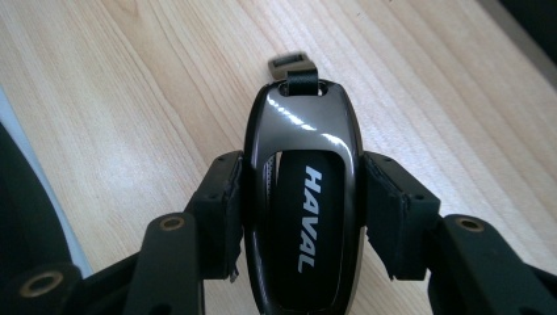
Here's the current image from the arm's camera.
Measured point to point, the glossy dark car key fob at <304, 125> and pixel <163, 113> are 0.112m apart.
Straight-line distance, pixel <82, 176> to pixel <365, 194>: 0.166m.
Pixel <502, 152> has a depth from the camera of 0.141m.
The glossy dark car key fob at <304, 125> sits 0.084m from the camera.
In camera coordinates, pixel <495, 219> has a depth of 0.139m.
The range offset of pixel <522, 163> beyond pixel <365, 194> is 0.054m.
Measured point to point, pixel <365, 284> and pixel <522, 163> are 0.098m apart.
